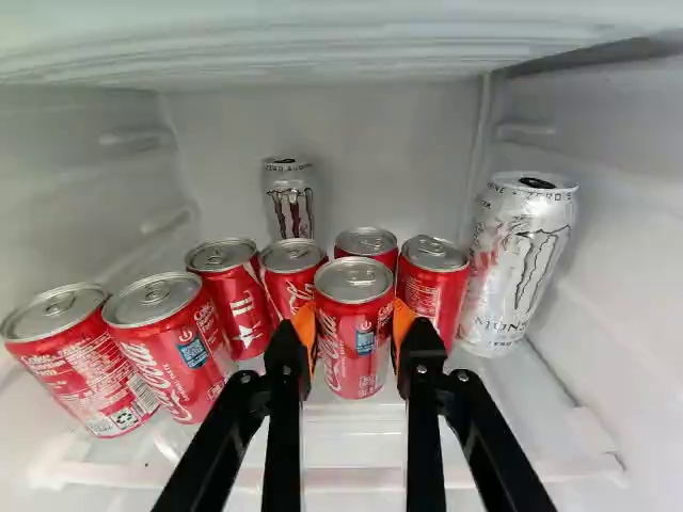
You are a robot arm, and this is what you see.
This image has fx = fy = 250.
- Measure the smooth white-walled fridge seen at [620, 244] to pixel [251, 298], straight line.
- About 259 millimetres apart.
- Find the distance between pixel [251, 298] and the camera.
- It's 206 millimetres away.
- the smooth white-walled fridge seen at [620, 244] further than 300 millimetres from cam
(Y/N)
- N
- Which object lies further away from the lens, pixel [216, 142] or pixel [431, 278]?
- Probably pixel [216, 142].
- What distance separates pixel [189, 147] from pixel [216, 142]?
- Around 35 millimetres.
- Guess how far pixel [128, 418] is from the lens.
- Somewhere near 175 millimetres.
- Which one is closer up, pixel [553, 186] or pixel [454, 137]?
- Pixel [553, 186], I think.
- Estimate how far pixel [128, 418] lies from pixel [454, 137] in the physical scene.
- Roughly 415 millimetres.
